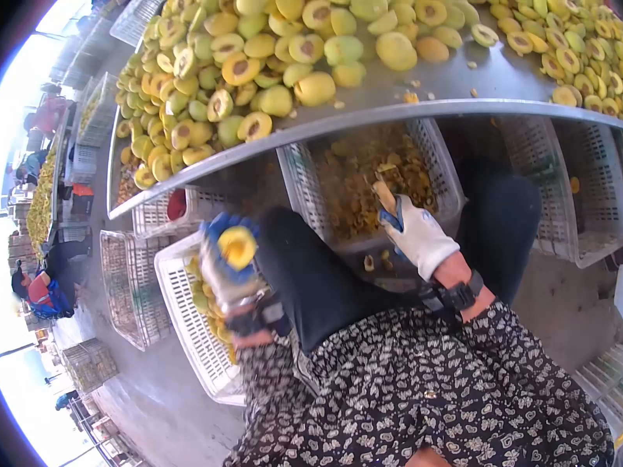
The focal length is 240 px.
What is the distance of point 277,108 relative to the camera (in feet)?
1.20

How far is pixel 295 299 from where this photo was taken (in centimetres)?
42.3

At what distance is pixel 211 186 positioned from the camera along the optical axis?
29.27 inches

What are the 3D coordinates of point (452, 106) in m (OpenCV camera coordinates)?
(0.190, -0.179, 0.256)

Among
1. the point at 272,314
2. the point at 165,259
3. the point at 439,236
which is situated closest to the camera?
the point at 439,236

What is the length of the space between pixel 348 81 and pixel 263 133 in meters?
0.17

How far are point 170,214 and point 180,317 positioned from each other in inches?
12.97

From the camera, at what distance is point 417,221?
29.9 cm

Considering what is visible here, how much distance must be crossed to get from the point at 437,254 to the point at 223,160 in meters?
0.36

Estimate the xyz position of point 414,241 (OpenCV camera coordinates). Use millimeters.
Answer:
(136, 10, 298)

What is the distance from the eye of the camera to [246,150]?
14.23 inches

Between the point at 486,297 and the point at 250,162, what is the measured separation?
81.1 centimetres

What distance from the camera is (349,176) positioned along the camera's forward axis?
0.71 m

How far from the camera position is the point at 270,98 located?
0.36 metres

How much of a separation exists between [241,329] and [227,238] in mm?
138

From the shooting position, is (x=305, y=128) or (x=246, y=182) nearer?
(x=305, y=128)

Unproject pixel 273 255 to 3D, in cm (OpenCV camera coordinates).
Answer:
(-6.6, 3.9, 41.8)

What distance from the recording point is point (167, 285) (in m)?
0.67

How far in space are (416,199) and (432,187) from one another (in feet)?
0.20

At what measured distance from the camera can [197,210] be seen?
2.206ft

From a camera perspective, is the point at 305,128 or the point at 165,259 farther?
the point at 165,259

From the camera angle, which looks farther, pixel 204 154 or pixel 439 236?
pixel 204 154

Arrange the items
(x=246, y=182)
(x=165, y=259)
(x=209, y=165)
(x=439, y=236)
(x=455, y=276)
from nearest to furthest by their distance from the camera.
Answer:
1. (x=455, y=276)
2. (x=439, y=236)
3. (x=209, y=165)
4. (x=165, y=259)
5. (x=246, y=182)
